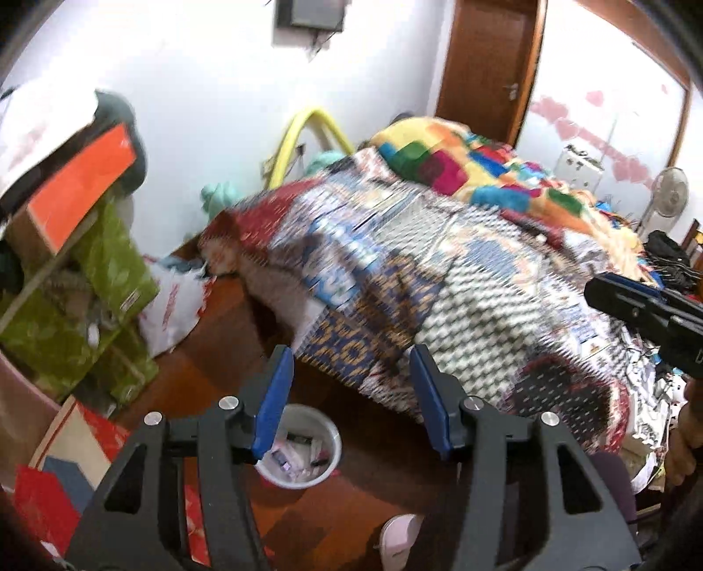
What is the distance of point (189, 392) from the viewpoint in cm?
66.8

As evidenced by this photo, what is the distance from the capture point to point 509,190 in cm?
66.0

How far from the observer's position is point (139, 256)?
1.509 feet

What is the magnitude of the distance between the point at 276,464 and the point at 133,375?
49.9 cm

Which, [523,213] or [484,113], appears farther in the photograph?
[484,113]

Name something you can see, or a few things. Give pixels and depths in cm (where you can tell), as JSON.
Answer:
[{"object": "colourful blanket", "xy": [475, 171], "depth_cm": 76.4}, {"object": "white bin", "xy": [303, 448], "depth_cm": 59.4}, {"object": "orange box", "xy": [84, 189]}, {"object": "white plastic bag", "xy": [176, 308], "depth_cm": 73.4}, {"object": "patterned cover", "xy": [462, 286], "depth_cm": 42.5}]

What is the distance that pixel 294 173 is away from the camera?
1380 millimetres

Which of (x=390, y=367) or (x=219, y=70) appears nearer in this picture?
(x=390, y=367)

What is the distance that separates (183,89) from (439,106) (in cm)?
268.5

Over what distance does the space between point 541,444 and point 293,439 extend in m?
0.69

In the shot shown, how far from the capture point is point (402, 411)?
1.444 ft

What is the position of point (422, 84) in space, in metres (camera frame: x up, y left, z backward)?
(1.997, -0.696, -2.096)

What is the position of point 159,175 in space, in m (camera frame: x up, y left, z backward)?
(0.399, 0.713, -0.748)

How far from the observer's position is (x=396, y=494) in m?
0.54

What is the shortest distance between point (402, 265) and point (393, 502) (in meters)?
0.61

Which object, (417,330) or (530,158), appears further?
(530,158)

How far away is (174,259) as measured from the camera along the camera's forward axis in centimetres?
93.9

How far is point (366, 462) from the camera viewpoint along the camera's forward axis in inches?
23.83
